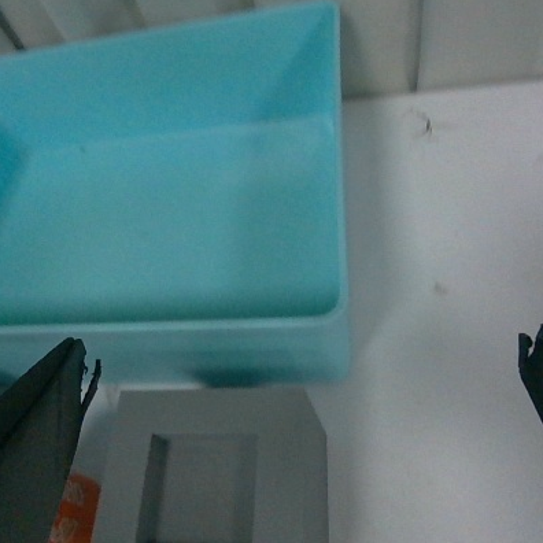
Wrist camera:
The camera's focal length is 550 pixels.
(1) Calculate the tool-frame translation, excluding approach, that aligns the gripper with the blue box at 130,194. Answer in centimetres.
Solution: 9.9 centimetres to the left / 13.8 centimetres down
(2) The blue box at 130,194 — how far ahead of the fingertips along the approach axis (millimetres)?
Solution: ~326 millimetres
